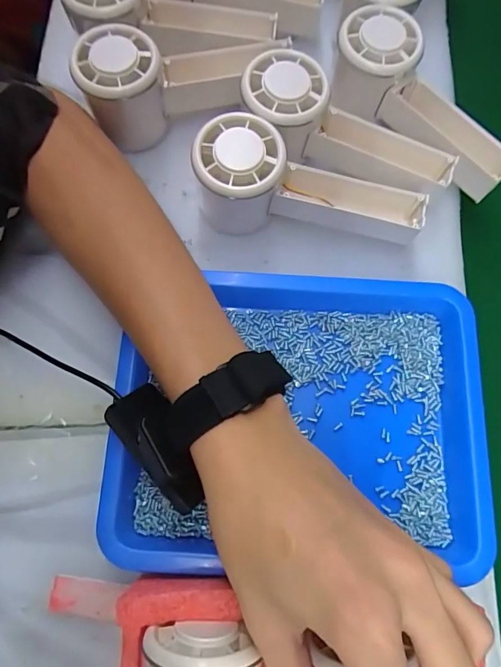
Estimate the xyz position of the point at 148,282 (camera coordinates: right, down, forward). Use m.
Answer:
(-0.053, -0.026, 0.226)

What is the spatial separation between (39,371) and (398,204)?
0.861 feet

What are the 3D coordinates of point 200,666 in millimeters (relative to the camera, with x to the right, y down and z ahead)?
(-21, 140, 184)

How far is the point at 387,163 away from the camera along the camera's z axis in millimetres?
299

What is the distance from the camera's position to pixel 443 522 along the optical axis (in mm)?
263

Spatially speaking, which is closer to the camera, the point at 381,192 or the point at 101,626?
the point at 101,626

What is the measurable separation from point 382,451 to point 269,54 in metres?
0.267

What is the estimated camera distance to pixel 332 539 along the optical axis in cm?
16.8

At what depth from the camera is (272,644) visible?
18.0cm

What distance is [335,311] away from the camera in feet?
0.975

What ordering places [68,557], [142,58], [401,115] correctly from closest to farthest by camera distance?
[68,557] < [142,58] < [401,115]

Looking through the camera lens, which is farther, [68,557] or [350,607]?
[68,557]

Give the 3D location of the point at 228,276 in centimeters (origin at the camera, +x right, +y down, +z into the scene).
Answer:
(-1.4, -3.7, 28.4)

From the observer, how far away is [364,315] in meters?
0.296

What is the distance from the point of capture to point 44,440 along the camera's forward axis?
27.5 cm

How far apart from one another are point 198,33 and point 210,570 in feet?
1.150

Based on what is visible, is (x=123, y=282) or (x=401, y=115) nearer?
(x=123, y=282)

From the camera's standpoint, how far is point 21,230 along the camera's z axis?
0.958 ft

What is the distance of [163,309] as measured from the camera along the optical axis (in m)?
0.221

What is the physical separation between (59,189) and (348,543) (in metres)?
0.233

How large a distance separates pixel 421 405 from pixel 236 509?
15.8cm

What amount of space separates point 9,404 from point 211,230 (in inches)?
7.01

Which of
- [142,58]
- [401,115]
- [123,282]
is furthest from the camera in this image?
[401,115]
